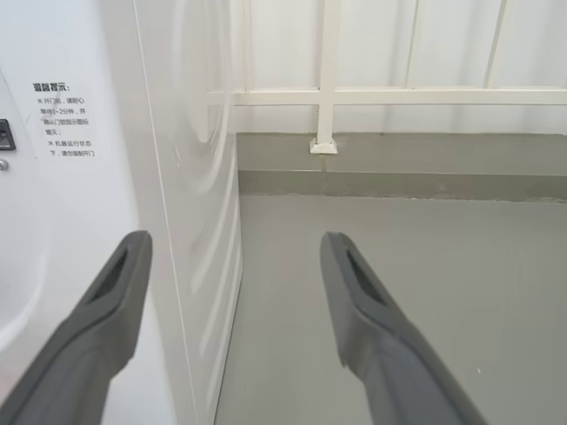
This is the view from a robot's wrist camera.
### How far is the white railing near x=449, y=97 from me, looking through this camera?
approximately 47.3 inches

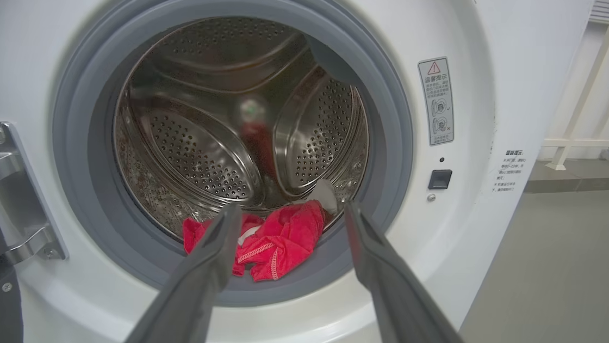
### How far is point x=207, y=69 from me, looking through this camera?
approximately 21.0 inches

